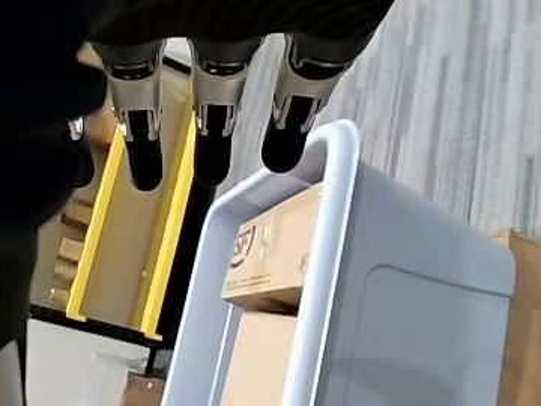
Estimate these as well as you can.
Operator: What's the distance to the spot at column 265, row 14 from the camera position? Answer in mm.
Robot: 85 mm or so.
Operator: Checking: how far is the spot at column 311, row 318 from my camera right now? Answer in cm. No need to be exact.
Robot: It's roughly 37 cm from the lens.
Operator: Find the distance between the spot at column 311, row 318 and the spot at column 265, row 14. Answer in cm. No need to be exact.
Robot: Estimated: 31 cm.
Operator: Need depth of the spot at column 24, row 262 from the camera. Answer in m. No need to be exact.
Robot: I'd say 0.06 m.
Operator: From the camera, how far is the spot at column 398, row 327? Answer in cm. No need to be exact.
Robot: About 41 cm from the camera.
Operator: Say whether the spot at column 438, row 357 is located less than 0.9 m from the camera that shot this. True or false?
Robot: True
